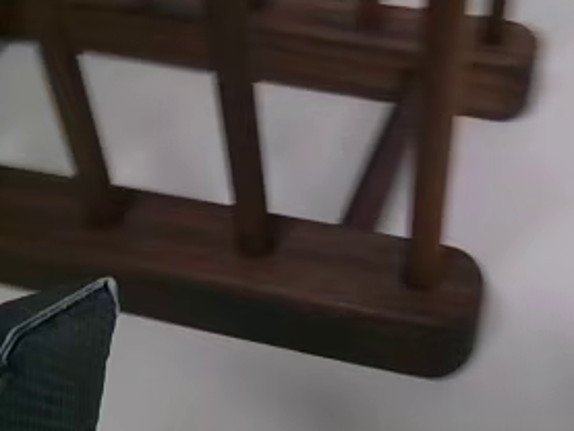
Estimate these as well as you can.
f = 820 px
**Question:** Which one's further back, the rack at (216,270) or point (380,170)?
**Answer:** point (380,170)

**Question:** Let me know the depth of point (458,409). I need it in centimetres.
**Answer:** about 17.2 cm

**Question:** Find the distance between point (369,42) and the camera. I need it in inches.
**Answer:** about 9.9 in

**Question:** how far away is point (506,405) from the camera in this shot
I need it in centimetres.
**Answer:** about 17.1 cm

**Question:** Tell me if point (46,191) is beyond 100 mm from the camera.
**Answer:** yes

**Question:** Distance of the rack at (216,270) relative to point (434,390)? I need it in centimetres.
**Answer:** about 5.5 cm

